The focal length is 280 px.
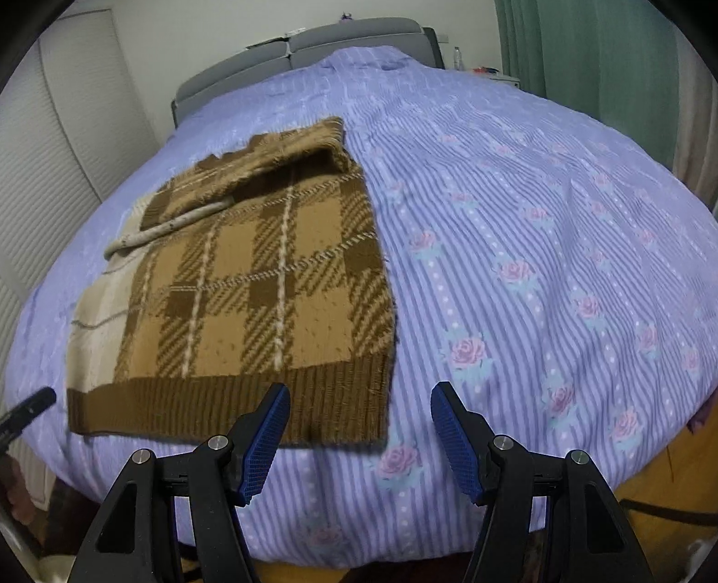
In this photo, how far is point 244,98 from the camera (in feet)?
3.726

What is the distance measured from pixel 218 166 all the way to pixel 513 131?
1.396 ft

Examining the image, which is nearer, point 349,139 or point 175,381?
point 175,381

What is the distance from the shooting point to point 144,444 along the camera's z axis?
0.144m

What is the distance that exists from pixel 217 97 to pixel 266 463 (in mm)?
2077

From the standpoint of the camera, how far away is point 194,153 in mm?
514

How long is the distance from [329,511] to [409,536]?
46 mm

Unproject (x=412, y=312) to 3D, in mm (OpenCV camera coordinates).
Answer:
(31, 12, 163)

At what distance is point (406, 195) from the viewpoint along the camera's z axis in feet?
0.755

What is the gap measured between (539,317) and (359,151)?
0.848 ft

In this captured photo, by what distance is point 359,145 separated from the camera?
0.311 metres

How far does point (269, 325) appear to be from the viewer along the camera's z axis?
0.587ft

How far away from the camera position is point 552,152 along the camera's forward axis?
256 mm

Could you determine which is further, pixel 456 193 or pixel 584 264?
pixel 456 193

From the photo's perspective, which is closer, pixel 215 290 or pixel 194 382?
pixel 194 382

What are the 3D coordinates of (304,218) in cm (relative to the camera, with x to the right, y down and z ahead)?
(-4.6, -6.2, 23.1)

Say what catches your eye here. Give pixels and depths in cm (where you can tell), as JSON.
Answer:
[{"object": "white slatted wall", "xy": [46, 156]}, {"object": "grey headboard", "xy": [311, 41]}, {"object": "purple striped floral bedspread", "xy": [517, 270], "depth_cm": 16.4}]

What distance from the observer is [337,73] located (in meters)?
0.969
